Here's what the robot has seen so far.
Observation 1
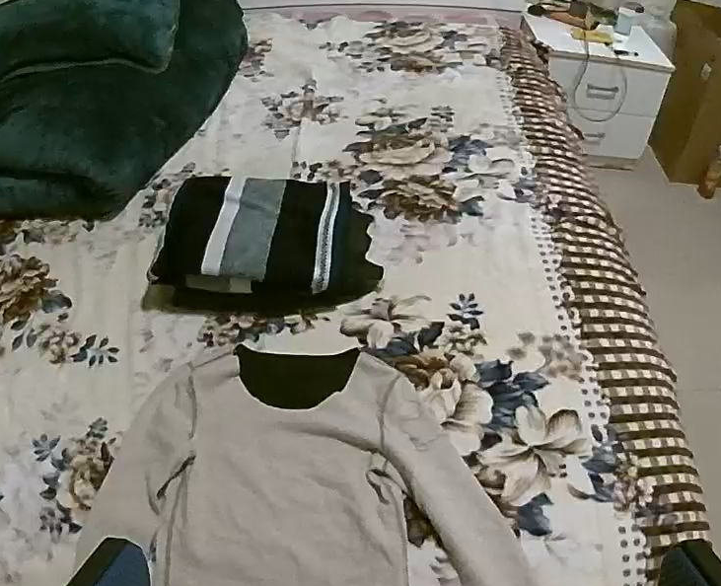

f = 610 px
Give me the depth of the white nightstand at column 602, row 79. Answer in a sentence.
It's 1.72 m away.
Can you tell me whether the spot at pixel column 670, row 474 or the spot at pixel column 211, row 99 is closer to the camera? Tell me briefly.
the spot at pixel column 670, row 474
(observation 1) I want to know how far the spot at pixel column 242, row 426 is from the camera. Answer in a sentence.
It's about 0.79 m away.
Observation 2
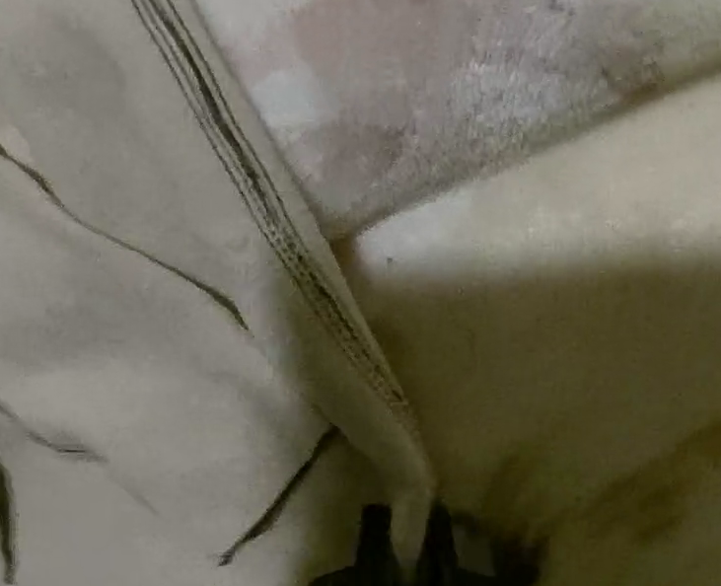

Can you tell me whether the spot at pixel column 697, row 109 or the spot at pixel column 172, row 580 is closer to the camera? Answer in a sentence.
The spot at pixel column 697, row 109 is in front.
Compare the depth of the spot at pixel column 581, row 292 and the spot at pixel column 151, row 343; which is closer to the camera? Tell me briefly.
The spot at pixel column 581, row 292.
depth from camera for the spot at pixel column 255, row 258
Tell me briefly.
Around 0.10 m.
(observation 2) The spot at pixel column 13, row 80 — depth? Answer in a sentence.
That's 0.11 m.
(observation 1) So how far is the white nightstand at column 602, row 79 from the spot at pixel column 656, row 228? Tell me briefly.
Best guess: 0.53 m.
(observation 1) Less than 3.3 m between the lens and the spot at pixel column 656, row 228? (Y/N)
Y
